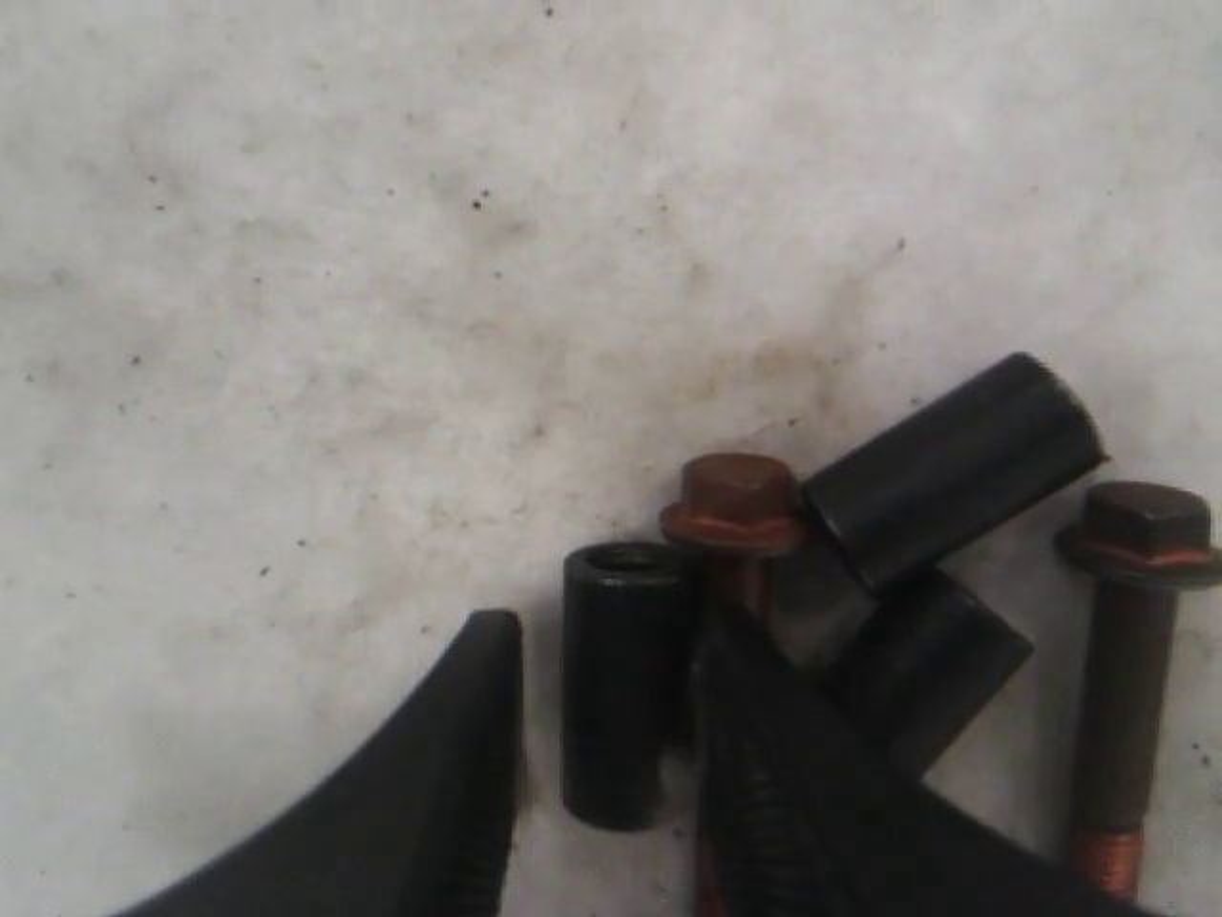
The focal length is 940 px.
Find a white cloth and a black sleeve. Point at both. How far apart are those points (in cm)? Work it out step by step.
White cloth: pixel (287, 287), depth ≈ 12.7 cm
Black sleeve: pixel (627, 717), depth ≈ 11.8 cm
Gap in the image plane ≈ 7.2 cm
Depth gap = 12.7 - 11.8 = 0.9 cm
Straight-line distance = sqrt(gap in the image plane^2 + depth gap^2) = sqrt(7.2^2 + 0.9^2) = 7.3 cm
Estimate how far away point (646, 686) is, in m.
0.118
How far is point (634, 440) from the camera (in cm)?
13.0
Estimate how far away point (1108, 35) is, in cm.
12.2
